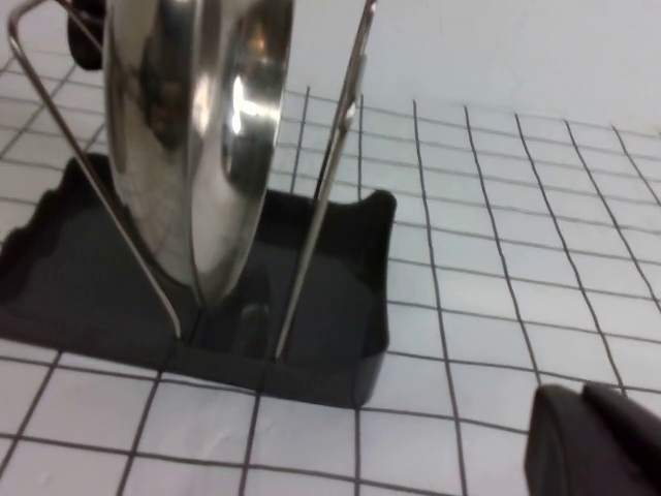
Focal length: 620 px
<question>Give me the range from the camera to the spot at pixel (534, 245).</question>
<answer>46.7 centimeters</answer>
<question>Camera distance of the spot at pixel (144, 416)?</question>
<answer>30.2 centimeters</answer>
<question>Of the spot at pixel (604, 412) and the spot at pixel (43, 409), which has the smaller depth?</question>
<answer>The spot at pixel (604, 412)</answer>
<question>How far is the spot at pixel (554, 451) from me, looking through this camera?</question>
<answer>8.2 centimeters</answer>
<question>What's the distance between the spot at pixel (554, 451) and the spot at pixel (144, 416)?</question>
<answer>25.4 centimeters</answer>
<question>From where this photo was taken, how far away is the spot at pixel (358, 409)?</question>
<answer>32.6 centimeters</answer>
<question>What's the distance to the spot at pixel (327, 363) from the camera position?</question>
<answer>34.6 centimeters</answer>
